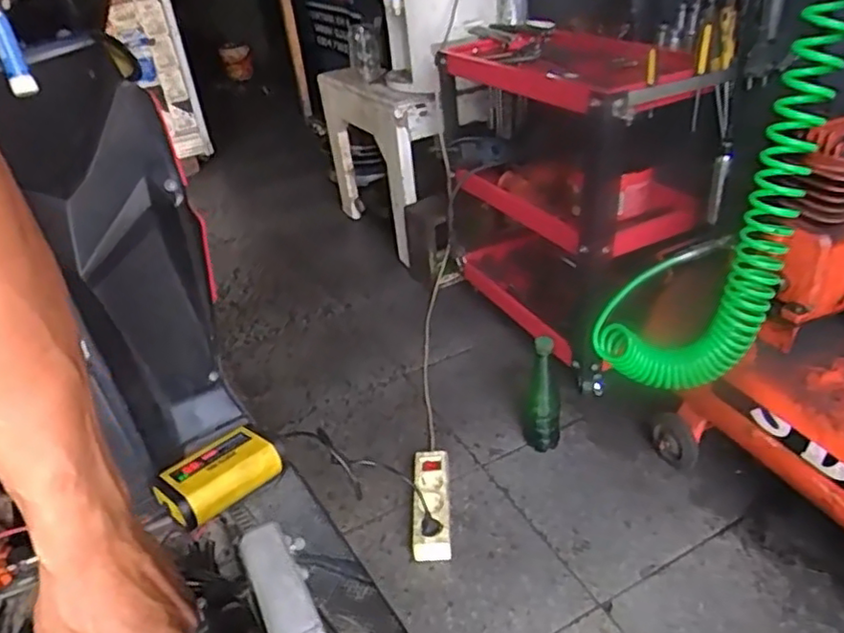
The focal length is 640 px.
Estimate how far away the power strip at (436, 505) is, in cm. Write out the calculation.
Edge pixels: (428, 451), (431, 562)
Physical span ≈ 17.7 cm
Span in pixels = √((431 − 428)² + (562 − 451)²) = 111 px
Depth = focal length × physical span ÷ span in pixels = 640 × 17.7 ÷ 111 = 102.1 cm
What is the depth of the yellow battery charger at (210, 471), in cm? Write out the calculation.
Edge pixels: (166, 509), (273, 443)
Physical span ≈ 13.7 cm
Span in pixels = √((273 − 166)² + (509 − 443)²) = 126 px
Depth = focal length × physical span ÷ span in pixels = 640 × 13.7 ÷ 126 = 69.6 cm
